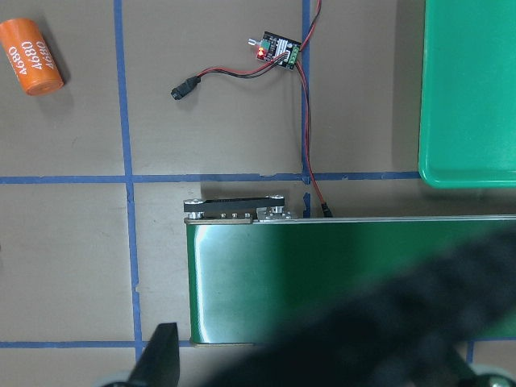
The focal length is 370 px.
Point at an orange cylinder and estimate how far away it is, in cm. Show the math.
Location: (35, 68)
Edge pixels: (11, 64), (46, 48)
Size in pixels = √((46 - 11)² + (64 - 48)²) = 38 px
True size ≈ 4.5 cm
Distance = focal length × true size / size in pixels = 370 × 4.5 / 38 = 43.8 cm
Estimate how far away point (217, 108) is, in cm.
49.4
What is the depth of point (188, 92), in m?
0.481
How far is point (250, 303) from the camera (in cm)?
45.7
